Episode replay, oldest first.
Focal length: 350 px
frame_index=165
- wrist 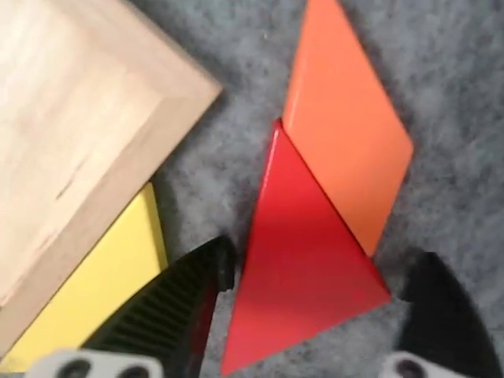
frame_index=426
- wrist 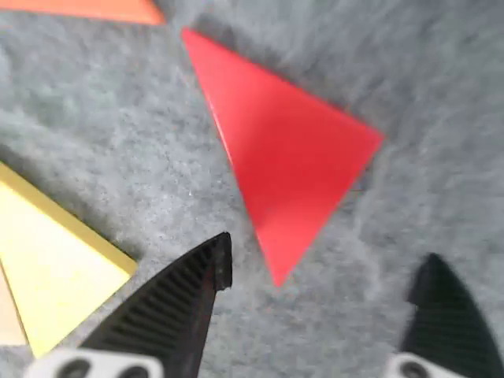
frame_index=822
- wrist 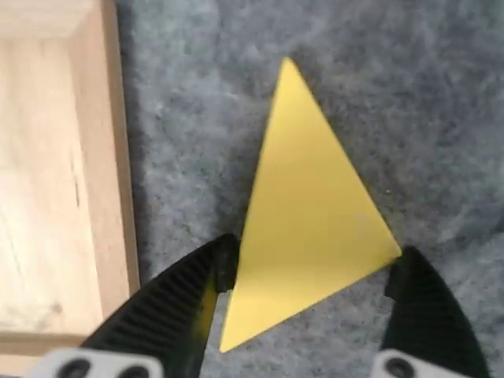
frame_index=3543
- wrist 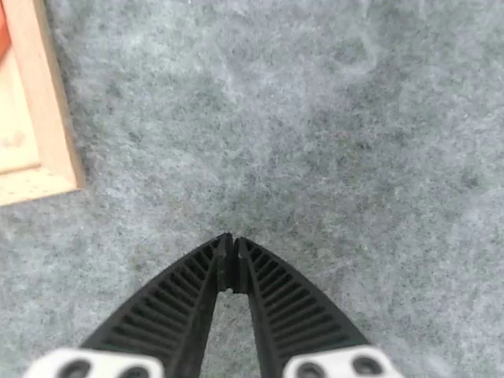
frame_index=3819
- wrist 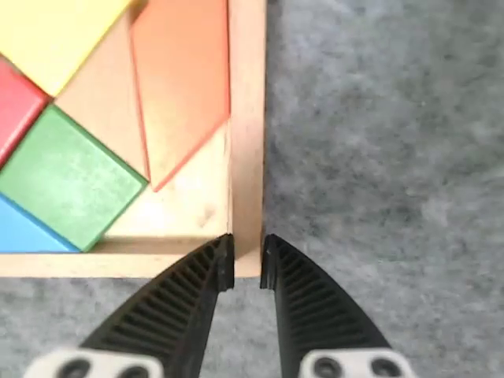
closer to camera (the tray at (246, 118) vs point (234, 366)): The tray at (246, 118)
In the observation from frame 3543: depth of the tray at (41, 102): 12.5 cm
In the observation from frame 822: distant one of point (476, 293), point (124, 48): Point (476, 293)
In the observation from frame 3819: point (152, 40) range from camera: 10.5 cm
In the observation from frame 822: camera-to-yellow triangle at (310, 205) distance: 10.7 cm
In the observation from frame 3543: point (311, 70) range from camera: 13.6 cm
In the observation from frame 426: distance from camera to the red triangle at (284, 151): 11.6 cm
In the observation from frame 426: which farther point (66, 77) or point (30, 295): Point (30, 295)
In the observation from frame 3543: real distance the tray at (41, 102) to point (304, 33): 9.9 cm
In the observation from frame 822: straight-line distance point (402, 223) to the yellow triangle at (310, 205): 3.1 cm
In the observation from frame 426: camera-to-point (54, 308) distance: 14.7 cm
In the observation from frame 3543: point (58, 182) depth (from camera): 12.8 cm
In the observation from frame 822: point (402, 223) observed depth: 11.3 cm
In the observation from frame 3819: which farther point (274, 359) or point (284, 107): Point (274, 359)
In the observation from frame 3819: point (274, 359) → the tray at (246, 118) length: 10.4 cm
